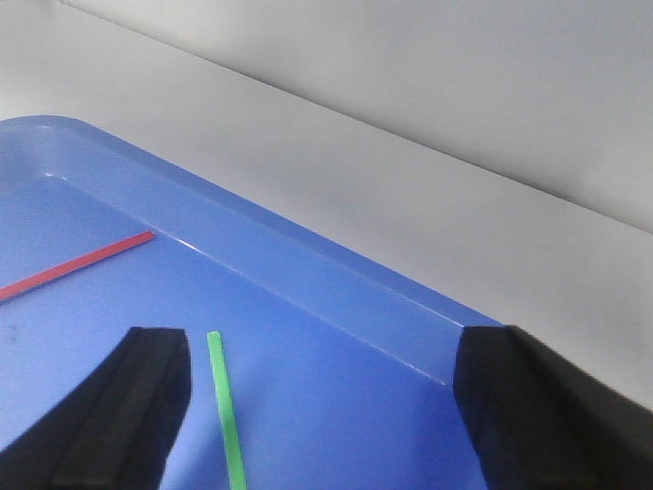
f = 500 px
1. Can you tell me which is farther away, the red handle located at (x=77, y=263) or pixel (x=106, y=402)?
red handle located at (x=77, y=263)
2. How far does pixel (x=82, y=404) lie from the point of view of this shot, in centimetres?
8.2
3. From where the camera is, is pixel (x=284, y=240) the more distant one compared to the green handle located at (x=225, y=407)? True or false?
True.
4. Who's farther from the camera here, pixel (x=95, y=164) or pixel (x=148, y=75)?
pixel (x=148, y=75)
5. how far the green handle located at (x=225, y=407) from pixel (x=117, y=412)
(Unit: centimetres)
14.1
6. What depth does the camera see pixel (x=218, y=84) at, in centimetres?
45.0
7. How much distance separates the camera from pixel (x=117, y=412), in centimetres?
8.0
